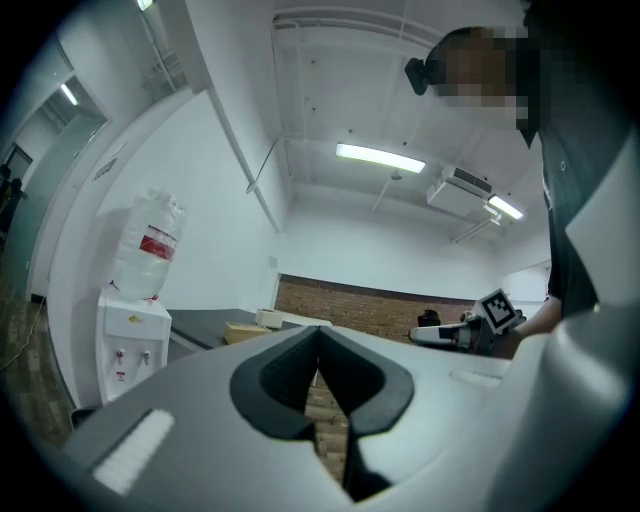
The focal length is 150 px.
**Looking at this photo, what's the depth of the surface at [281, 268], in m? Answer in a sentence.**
The depth of the surface at [281, 268] is 2.700 metres.

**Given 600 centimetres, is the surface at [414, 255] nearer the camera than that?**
Yes.

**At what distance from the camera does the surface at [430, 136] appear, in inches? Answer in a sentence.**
From the viewpoint of this photo, the surface at [430, 136] is 60.2 inches away.

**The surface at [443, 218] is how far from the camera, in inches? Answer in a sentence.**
From where the picture was taken, the surface at [443, 218] is about 108.3 inches away.

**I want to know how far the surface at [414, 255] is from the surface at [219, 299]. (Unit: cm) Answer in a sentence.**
The segment joining the surface at [414, 255] and the surface at [219, 299] has a length of 332.6 centimetres.

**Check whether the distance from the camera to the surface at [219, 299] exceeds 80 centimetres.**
Yes.

